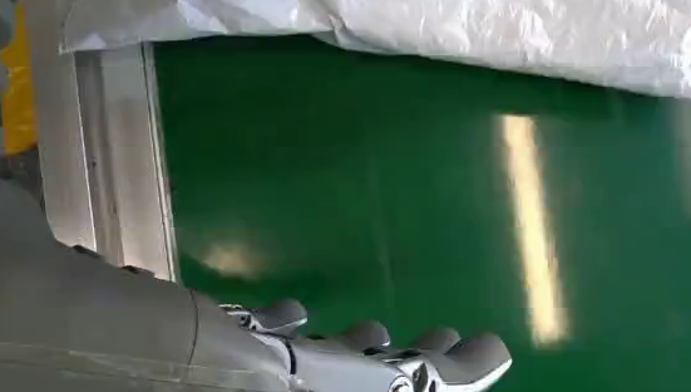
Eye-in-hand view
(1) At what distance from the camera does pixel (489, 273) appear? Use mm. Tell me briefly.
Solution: The camera is 258 mm from pixel (489, 273).
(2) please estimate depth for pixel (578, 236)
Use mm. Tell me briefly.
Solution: It's roughly 274 mm from the lens.
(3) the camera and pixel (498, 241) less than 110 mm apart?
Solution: no
